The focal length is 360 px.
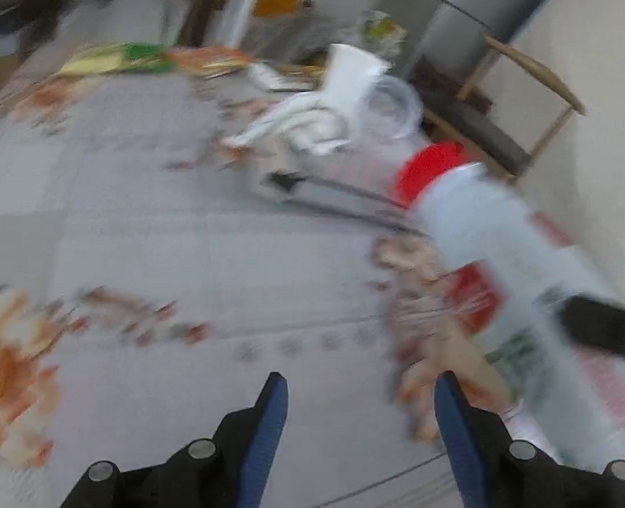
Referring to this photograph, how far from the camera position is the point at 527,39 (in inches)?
52.84

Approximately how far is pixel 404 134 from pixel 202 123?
0.24 metres

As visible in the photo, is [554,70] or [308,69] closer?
[308,69]

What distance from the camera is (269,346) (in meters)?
0.19

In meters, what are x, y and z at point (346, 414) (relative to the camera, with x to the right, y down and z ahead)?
(0.017, 0.084, 0.174)

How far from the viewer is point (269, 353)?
0.19 meters

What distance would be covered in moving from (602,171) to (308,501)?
1.53m

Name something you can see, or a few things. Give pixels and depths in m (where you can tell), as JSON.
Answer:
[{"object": "clear lid", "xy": [392, 107]}, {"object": "wooden chair", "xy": [519, 92], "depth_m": 1.407}, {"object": "white cup", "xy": [351, 75], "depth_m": 0.413}, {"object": "flowered tablecloth", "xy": [172, 255], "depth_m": 0.209}]

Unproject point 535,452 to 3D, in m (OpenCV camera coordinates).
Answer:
(0.053, 0.047, 0.064)

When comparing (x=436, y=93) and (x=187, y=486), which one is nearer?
(x=187, y=486)

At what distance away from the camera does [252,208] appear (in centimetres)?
26.2

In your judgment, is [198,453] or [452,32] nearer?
[198,453]

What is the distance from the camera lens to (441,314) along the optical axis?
25.2cm

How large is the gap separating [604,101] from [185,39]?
1769 mm

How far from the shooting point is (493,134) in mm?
1020

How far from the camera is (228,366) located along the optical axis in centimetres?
17.3

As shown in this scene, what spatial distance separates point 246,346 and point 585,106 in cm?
164.5

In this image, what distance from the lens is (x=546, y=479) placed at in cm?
5.3
